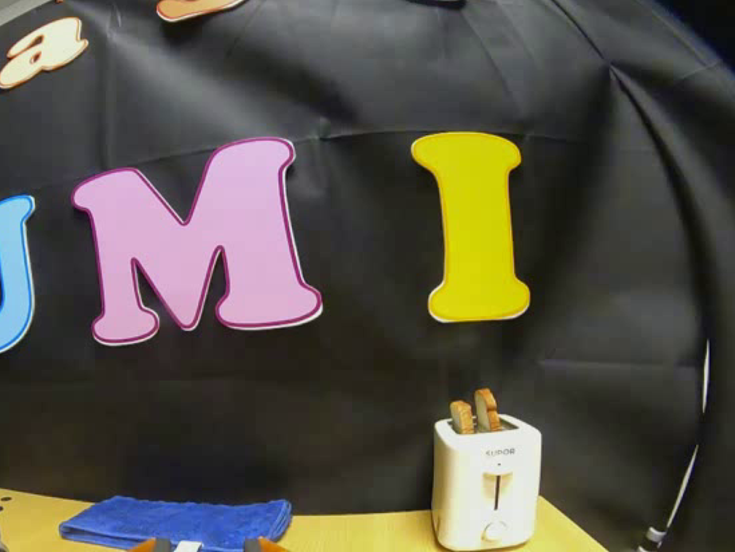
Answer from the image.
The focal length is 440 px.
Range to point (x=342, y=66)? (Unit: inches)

26.0 in.

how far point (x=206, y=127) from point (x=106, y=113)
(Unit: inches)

8.8 in.

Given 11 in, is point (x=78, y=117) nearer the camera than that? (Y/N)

N.

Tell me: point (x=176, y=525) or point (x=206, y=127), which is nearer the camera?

Point (x=176, y=525).

